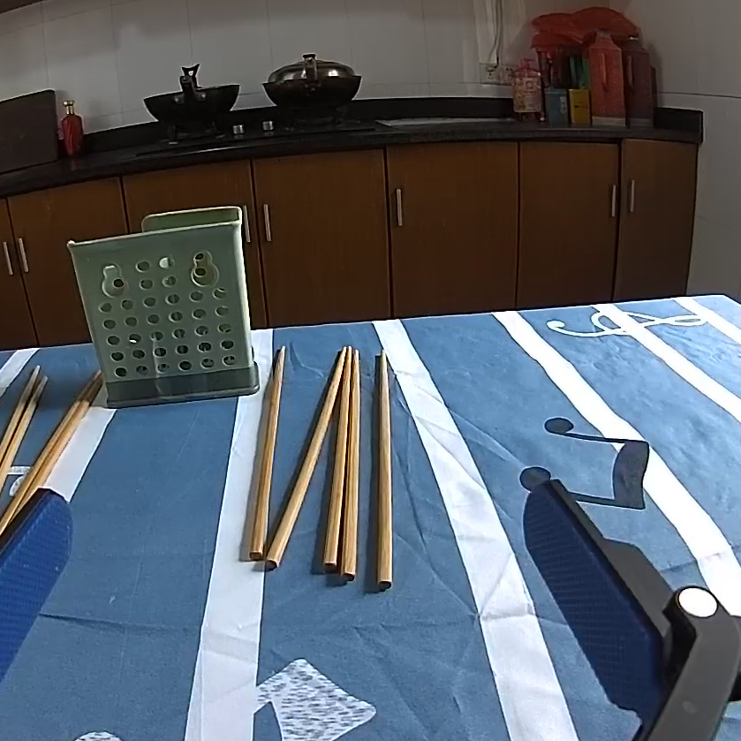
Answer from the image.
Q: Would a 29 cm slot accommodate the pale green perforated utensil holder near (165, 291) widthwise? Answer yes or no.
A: Yes.
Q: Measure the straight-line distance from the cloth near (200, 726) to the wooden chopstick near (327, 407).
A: Approximately 25.9 cm.
